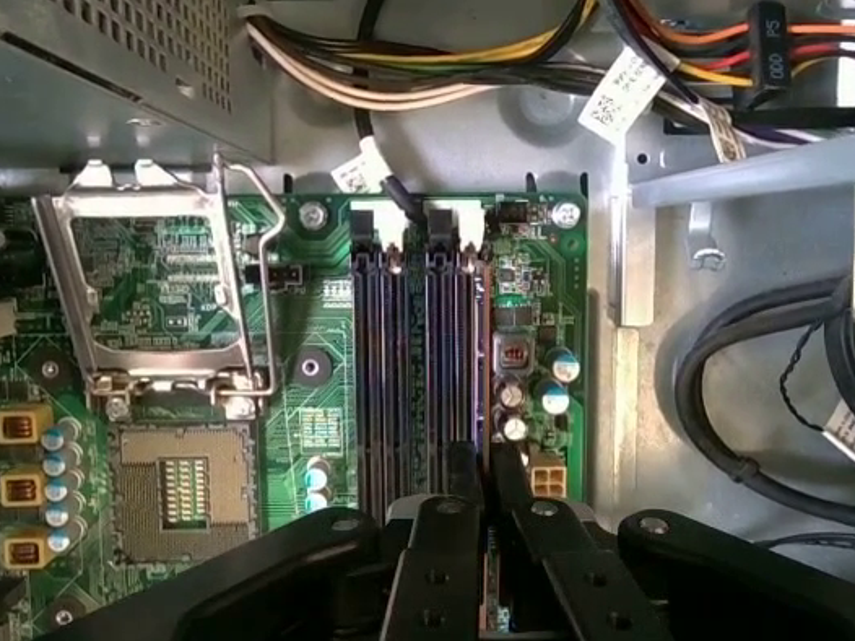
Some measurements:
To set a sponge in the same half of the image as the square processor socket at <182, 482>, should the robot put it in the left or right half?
Left.
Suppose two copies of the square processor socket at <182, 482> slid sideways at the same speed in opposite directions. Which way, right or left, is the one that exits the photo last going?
Right.
